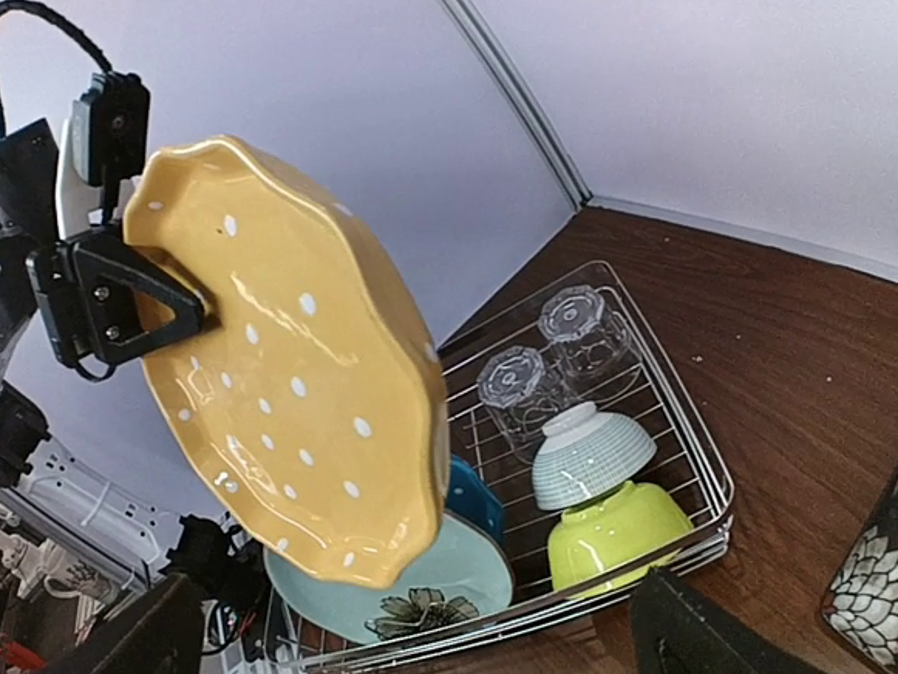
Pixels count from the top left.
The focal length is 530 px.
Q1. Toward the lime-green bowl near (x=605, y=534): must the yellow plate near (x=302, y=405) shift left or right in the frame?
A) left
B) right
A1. B) right

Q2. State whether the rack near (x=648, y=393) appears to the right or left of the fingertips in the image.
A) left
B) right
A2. B) right

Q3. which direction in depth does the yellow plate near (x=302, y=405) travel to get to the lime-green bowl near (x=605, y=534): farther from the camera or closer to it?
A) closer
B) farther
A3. B) farther

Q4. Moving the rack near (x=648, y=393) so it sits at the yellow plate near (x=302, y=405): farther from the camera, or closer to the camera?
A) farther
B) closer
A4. B) closer

